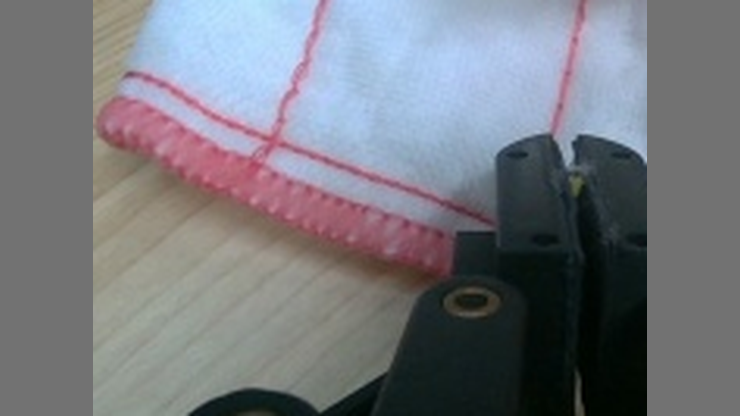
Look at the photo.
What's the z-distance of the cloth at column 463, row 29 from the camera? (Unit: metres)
0.114 metres, roughly.

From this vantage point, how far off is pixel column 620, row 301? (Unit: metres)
Close to 0.072 metres.

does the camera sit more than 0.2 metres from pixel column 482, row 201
No

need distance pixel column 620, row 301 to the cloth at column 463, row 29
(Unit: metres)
approx 0.060 metres

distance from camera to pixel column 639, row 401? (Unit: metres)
It's roughly 0.075 metres from the lens.

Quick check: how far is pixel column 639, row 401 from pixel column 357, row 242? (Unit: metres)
I get 0.049 metres.

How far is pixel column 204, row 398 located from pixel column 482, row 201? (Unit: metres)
Somewhere around 0.052 metres.

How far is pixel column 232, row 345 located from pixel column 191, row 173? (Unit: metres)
Roughly 0.028 metres in a straight line.

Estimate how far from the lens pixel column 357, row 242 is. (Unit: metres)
Approximately 0.107 metres.

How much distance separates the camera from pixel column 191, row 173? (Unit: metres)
Depth: 0.112 metres.

